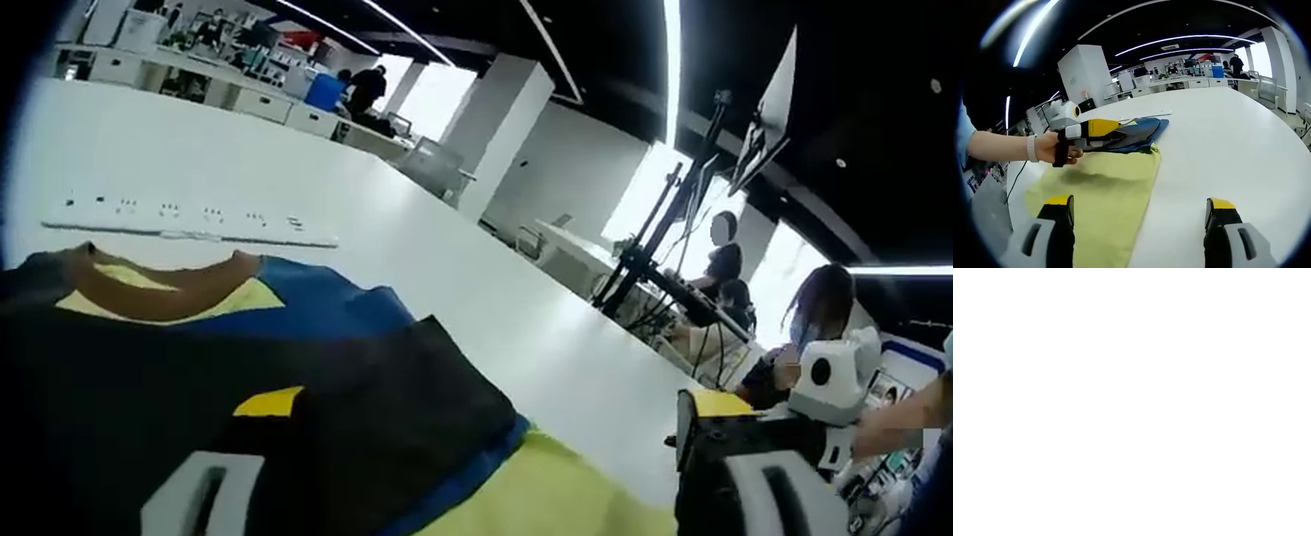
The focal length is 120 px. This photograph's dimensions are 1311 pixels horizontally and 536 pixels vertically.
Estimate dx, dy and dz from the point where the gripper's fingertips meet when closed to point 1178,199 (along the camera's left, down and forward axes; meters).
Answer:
(-0.041, 0.019, 0.007)

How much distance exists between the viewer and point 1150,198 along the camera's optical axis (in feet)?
0.491

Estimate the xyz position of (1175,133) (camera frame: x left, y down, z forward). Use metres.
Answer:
(-0.091, -0.021, 0.280)

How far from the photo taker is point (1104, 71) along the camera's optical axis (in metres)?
2.568

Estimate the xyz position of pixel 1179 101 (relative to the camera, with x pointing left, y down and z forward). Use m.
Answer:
(-0.203, -0.205, 0.537)

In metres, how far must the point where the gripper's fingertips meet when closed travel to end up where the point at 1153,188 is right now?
0.038

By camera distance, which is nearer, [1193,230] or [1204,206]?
[1193,230]

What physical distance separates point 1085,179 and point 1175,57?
6.392m

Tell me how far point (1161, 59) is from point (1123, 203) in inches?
250.95

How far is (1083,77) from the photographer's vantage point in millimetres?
2245

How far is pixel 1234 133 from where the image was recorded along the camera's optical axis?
0.205 meters

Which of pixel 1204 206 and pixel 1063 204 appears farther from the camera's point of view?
pixel 1204 206

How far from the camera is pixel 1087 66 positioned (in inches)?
84.38

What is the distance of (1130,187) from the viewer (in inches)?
6.84

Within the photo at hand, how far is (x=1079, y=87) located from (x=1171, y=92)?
8.555 feet

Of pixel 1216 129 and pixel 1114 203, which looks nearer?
pixel 1114 203

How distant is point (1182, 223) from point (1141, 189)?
0.080 meters

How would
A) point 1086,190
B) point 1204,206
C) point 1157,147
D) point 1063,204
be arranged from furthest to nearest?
point 1157,147, point 1086,190, point 1204,206, point 1063,204

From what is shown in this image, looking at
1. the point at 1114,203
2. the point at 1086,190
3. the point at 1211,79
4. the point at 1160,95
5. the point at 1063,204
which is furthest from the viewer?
the point at 1211,79

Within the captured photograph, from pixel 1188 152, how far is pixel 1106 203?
17.0 cm

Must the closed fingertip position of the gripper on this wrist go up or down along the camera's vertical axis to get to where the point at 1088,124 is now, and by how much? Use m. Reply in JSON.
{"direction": "up", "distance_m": 0.082}

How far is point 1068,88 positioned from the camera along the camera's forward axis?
262.4cm

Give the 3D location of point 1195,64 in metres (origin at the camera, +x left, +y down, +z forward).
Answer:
(-2.244, -3.072, 3.484)

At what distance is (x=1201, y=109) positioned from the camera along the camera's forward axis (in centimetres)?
38.0

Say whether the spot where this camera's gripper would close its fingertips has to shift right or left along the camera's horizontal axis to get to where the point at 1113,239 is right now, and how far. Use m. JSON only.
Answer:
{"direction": "left", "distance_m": 0.040}

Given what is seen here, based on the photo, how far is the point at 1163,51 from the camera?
4.217 meters

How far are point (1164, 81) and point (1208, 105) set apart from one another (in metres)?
2.429
